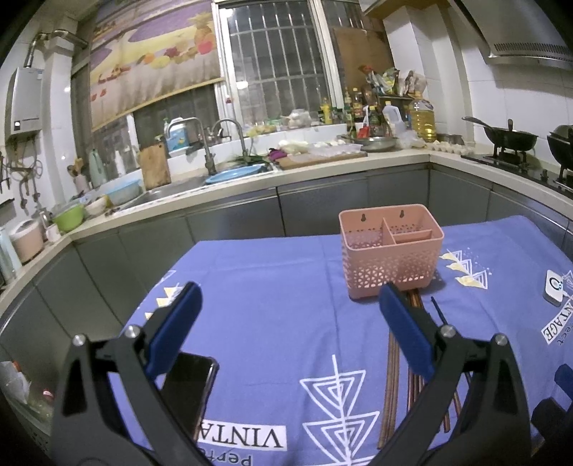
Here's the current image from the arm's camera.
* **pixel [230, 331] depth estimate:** 31.5 cm
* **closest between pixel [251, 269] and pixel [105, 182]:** pixel [251, 269]
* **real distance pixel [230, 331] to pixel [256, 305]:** 6.6 cm
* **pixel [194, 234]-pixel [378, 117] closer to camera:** pixel [194, 234]
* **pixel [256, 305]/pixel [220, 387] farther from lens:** pixel [256, 305]
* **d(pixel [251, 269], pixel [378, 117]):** 114.7 cm
